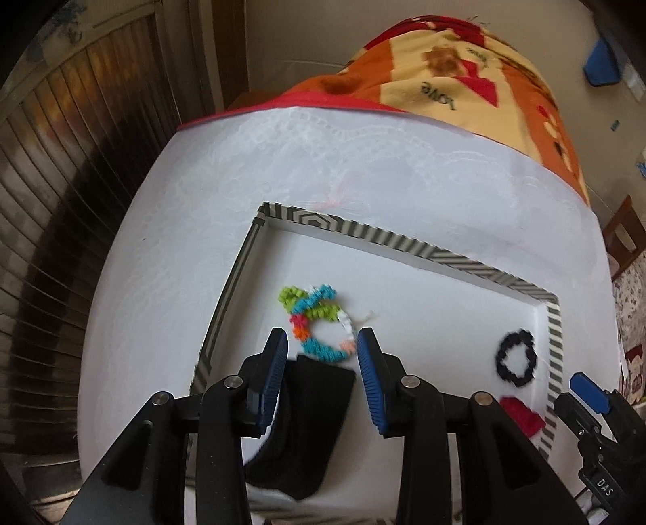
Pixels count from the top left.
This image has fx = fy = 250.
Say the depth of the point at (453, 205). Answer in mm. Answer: I'd say 223 mm.
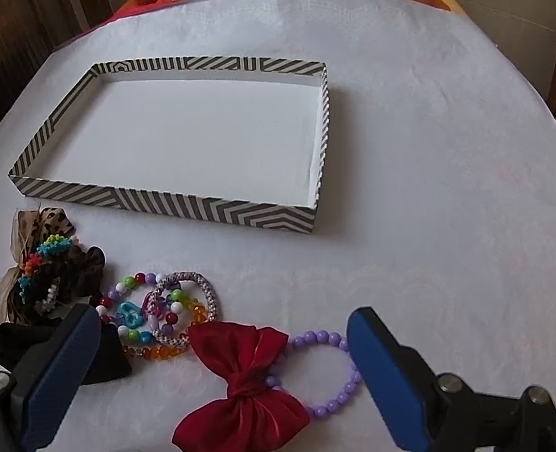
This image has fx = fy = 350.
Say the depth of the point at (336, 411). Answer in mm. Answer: I'd say 219 mm.
